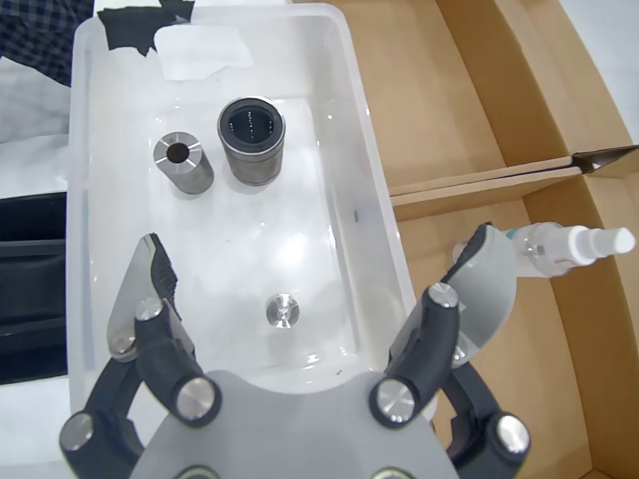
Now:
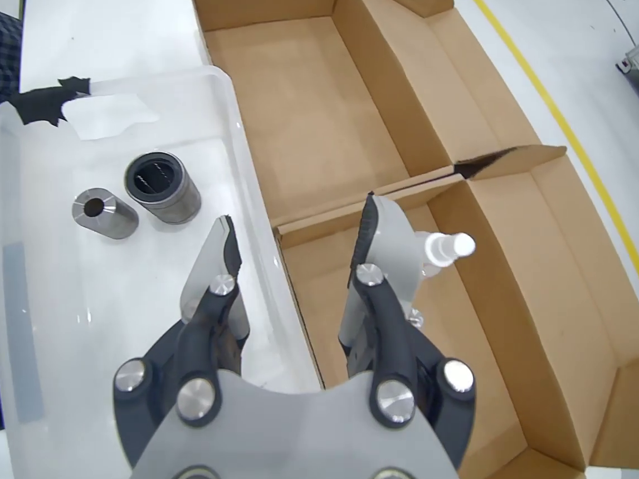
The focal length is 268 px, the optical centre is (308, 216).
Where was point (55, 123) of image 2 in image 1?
[144, 53]
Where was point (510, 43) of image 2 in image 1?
hidden
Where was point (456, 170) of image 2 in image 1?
[574, 163]
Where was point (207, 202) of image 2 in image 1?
[288, 167]
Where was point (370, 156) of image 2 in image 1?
[463, 138]
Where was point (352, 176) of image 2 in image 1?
[443, 157]
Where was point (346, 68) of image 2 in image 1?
[442, 39]
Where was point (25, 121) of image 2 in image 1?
[111, 45]
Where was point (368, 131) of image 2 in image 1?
[463, 110]
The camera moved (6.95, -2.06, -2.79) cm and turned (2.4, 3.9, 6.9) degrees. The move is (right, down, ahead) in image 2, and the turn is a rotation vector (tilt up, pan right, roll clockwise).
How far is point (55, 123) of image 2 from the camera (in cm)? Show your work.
Same point in image 1: (144, 53)
Lens distortion: too large to triangulate
Depth by eye ≈ 22.9 cm
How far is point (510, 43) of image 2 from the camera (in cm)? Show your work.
Same point in image 1: hidden, so can't triangulate
Depth by eye ≈ 151.9 cm
